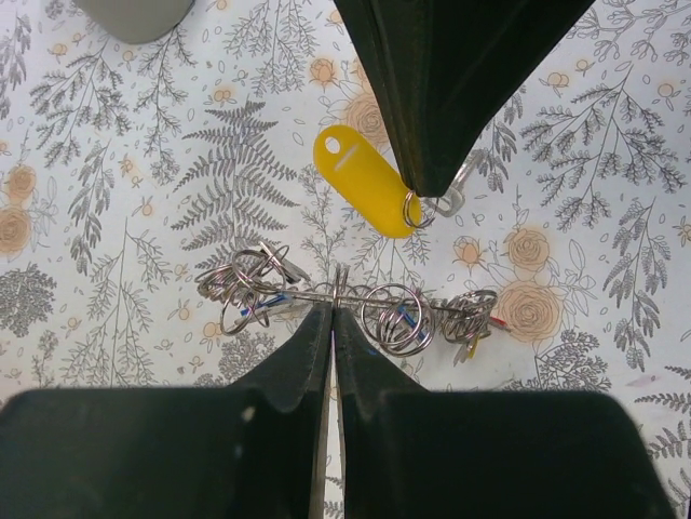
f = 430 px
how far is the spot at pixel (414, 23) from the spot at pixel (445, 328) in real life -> 8.6 inches
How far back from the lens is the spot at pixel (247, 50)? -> 13.1 inches
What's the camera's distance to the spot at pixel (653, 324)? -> 10.4 inches
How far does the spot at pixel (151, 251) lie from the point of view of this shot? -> 12.9 inches
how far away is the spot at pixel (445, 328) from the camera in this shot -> 11.1 inches
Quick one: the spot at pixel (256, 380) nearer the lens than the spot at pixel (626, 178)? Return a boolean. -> True
